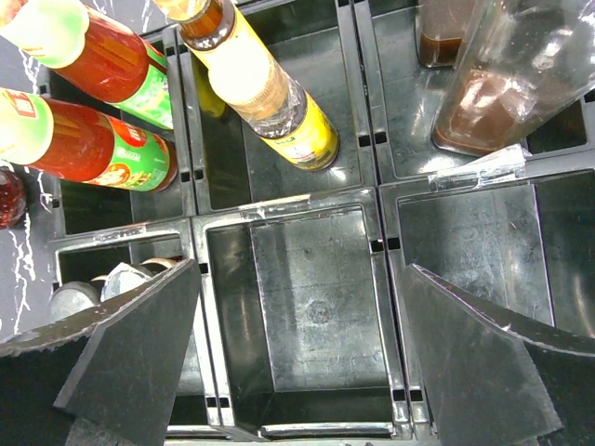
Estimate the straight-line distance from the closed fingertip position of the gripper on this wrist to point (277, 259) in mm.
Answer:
158

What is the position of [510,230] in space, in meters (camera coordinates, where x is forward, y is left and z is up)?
(0.265, -0.154, -0.003)

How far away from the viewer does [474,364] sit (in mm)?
85

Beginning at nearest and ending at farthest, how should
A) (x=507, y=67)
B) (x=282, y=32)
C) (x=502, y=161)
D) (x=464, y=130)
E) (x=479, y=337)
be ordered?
(x=479, y=337) → (x=507, y=67) → (x=502, y=161) → (x=464, y=130) → (x=282, y=32)

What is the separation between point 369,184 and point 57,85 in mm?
254

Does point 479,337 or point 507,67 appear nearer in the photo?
point 479,337

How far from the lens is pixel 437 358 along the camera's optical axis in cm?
10.9

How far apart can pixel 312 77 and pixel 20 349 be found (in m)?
0.289

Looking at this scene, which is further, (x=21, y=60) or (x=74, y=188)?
(x=21, y=60)

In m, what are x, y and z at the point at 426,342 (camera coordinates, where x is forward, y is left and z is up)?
(0.119, -0.041, -0.038)

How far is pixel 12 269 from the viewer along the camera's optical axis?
38.0cm

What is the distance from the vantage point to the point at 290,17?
283mm

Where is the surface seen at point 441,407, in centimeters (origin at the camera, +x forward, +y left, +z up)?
(10.7, -4.1, -5.3)

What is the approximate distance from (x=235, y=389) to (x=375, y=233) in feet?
0.460

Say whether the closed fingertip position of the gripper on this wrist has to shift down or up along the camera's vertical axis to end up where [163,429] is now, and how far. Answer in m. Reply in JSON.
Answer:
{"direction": "down", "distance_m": 0.045}

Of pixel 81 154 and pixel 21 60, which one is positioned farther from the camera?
pixel 21 60

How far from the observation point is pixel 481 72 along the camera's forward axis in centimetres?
16.9

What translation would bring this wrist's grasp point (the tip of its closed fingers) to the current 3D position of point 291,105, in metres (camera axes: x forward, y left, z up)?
(0.037, 0.003, 0.082)

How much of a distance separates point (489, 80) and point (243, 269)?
20.3 cm

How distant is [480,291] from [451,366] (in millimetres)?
197

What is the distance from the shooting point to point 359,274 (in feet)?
0.952

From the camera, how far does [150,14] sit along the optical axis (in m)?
0.346

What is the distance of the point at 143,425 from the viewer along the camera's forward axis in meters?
0.101

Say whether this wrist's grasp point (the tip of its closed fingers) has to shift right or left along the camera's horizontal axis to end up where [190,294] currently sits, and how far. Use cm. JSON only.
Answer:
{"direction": "left", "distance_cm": 4.1}

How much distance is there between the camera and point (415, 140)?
0.287 meters

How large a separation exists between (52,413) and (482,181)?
20.5cm

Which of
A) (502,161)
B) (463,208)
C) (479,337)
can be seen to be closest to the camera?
(479,337)
